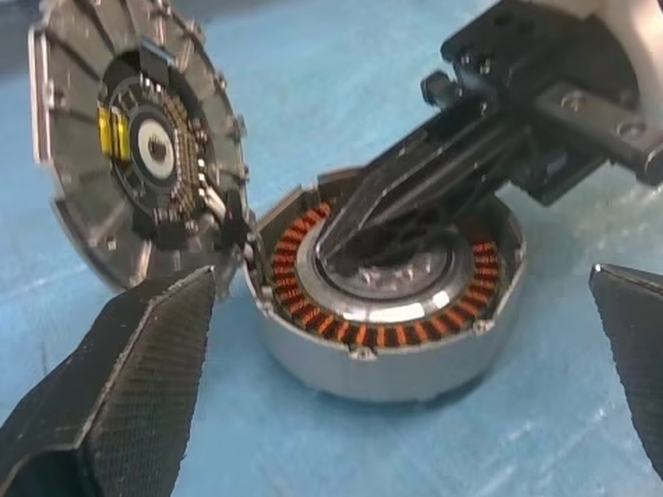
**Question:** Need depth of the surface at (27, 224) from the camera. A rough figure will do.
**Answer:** About 10 in

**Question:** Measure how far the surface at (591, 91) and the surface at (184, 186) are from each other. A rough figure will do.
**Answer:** About 5 in

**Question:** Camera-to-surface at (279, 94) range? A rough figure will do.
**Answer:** About 14 in

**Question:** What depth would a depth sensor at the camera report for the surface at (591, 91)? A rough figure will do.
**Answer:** About 6 in

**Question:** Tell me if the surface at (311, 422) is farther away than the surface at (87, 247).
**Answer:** Yes

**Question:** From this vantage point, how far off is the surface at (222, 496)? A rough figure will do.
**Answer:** About 6 in

